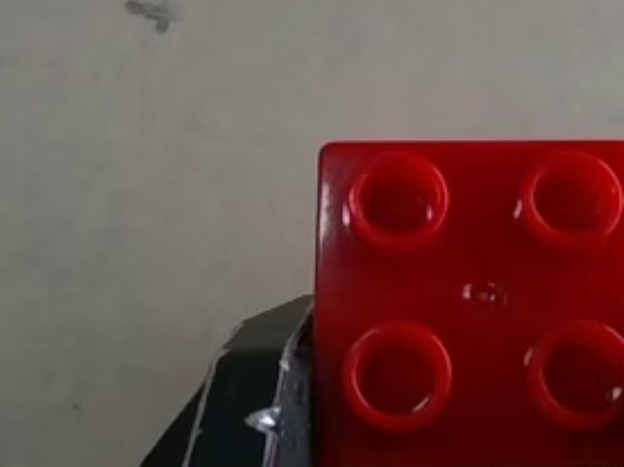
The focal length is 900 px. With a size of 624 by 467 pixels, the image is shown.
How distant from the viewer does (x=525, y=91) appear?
14.5 centimetres

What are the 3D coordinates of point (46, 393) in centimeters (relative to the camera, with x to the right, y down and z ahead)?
(-3.5, 2.1, 12.5)

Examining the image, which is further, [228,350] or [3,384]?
[3,384]

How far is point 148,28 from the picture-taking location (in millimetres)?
149

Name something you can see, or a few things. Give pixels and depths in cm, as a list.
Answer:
- red cube (482, 309): 8.1 cm

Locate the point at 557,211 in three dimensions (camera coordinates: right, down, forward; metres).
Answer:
(0.023, -0.002, 0.082)

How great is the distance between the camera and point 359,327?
0.269ft

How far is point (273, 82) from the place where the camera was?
0.477 ft

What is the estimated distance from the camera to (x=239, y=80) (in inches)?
5.73

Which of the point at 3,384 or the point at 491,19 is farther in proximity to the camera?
the point at 491,19

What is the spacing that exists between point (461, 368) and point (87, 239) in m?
0.073

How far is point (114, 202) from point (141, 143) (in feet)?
0.035

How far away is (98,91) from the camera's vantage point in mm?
145

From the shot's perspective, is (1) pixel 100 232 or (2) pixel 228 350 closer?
(2) pixel 228 350

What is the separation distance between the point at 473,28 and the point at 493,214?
0.076 meters

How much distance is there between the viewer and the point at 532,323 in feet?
0.262

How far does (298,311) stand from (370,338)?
0.40 inches

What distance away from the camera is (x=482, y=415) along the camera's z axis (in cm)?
7.9
